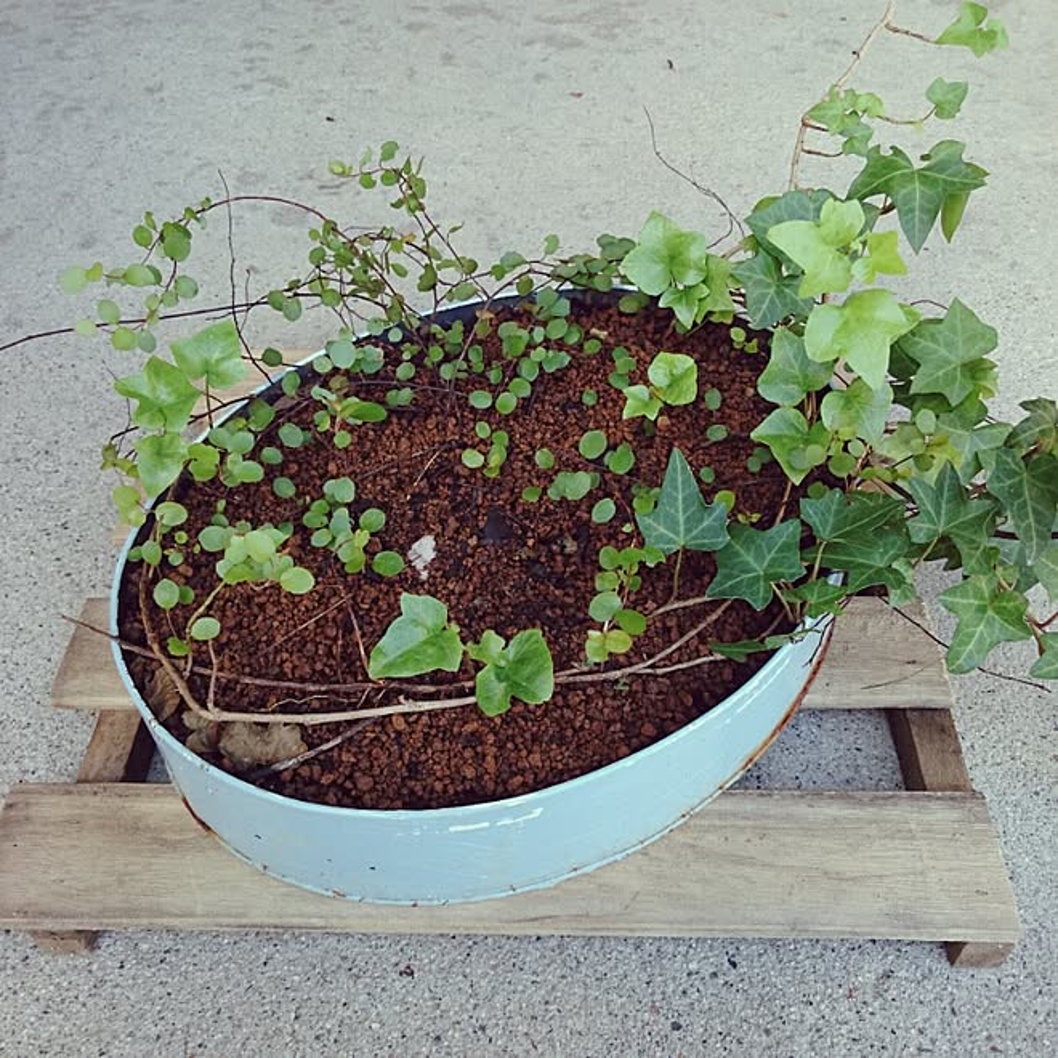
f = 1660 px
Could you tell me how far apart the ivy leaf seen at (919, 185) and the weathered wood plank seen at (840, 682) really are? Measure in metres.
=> Around 0.217m.
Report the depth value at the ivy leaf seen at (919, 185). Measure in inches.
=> Around 24.6in.
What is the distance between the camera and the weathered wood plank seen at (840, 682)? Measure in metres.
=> Around 0.718m.
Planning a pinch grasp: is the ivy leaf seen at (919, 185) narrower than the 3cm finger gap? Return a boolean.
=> False
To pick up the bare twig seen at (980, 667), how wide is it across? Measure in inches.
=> Around 0.1in.
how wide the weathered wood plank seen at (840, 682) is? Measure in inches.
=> Around 1.6in.
